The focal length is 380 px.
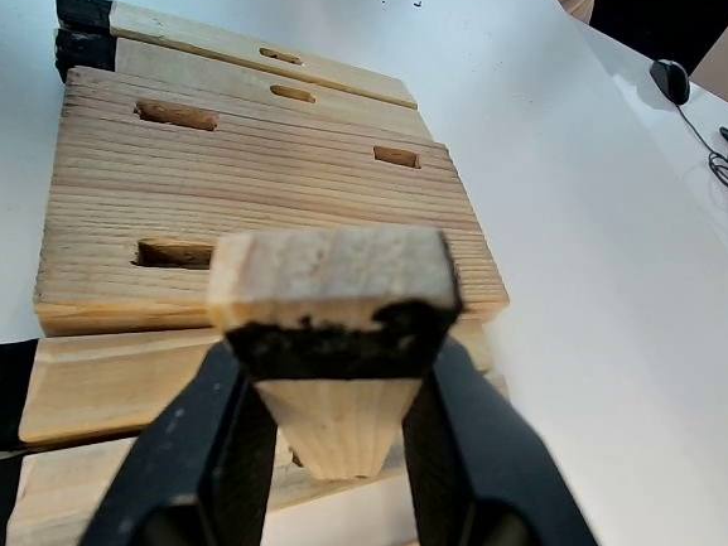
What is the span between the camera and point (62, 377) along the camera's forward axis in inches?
4.84

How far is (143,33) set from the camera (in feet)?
0.754

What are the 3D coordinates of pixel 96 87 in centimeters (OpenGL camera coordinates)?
(-12.5, 8.6, -18.3)

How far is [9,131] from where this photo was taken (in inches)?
7.15

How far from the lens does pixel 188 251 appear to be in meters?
0.156

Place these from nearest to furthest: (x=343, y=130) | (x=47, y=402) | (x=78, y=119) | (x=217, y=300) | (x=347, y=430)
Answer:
(x=217, y=300), (x=347, y=430), (x=47, y=402), (x=78, y=119), (x=343, y=130)

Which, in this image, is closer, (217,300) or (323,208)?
(217,300)

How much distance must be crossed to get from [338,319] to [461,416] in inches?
1.09

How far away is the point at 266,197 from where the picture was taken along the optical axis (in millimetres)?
181

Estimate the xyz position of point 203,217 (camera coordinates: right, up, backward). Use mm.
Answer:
(-67, 23, -162)

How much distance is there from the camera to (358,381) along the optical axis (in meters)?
0.061

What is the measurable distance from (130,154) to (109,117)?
0.077 ft

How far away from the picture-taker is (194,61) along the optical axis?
22.9cm

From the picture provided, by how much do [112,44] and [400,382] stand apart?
25.5cm

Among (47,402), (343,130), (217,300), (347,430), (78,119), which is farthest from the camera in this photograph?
(343,130)

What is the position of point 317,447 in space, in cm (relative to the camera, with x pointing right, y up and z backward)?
(-1.1, -4.0, -8.6)

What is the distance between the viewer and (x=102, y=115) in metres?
0.174

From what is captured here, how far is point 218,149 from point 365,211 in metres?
0.077

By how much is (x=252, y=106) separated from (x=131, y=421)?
0.171m

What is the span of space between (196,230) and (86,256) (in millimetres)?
39

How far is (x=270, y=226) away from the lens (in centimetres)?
17.1

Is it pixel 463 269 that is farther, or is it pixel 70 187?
pixel 463 269

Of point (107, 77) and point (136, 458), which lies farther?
point (107, 77)
